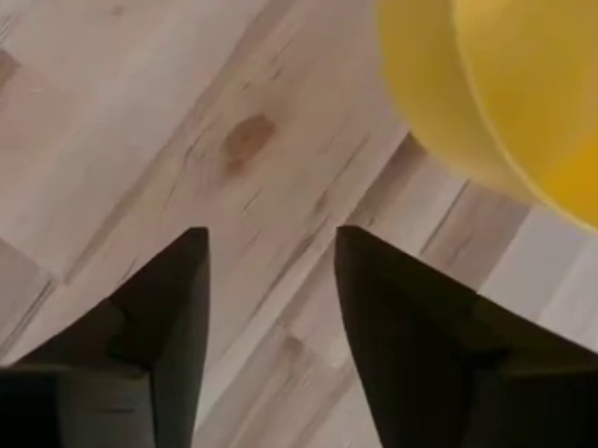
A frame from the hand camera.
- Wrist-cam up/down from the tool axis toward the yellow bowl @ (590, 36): Up
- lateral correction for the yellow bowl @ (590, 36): Right
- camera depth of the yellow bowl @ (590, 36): 172 mm
